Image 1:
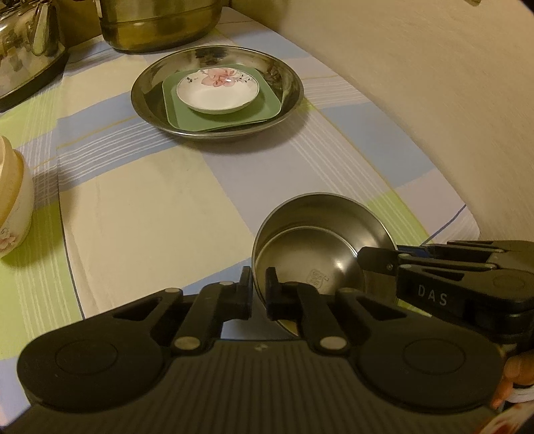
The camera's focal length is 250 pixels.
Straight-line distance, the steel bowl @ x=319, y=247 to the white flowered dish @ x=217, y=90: 0.245 m.
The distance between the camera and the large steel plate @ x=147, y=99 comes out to 0.258 m.
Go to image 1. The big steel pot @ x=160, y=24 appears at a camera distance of 0.311 m.
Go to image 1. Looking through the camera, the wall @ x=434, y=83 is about 0.255 m away.
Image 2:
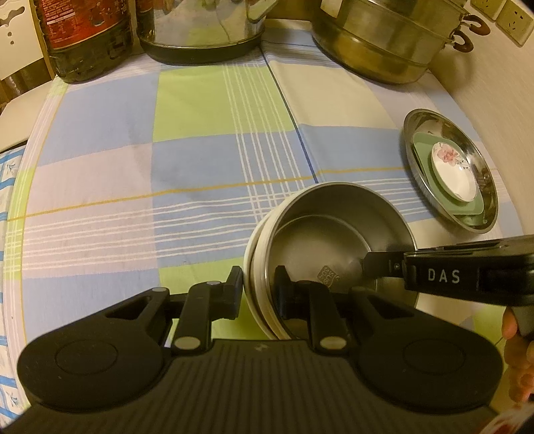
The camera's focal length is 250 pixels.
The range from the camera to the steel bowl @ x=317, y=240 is 0.185 m.
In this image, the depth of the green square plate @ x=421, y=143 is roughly 0.322 m.
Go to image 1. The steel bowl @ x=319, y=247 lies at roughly 0.206 m from the camera.
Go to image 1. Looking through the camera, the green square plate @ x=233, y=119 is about 0.280 m away.
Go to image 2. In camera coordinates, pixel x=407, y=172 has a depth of 0.299 m.
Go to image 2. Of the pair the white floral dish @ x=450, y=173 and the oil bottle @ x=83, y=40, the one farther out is the white floral dish.
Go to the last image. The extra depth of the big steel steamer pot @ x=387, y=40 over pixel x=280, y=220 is 0.152 m.
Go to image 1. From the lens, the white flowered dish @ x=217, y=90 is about 0.307 m away.
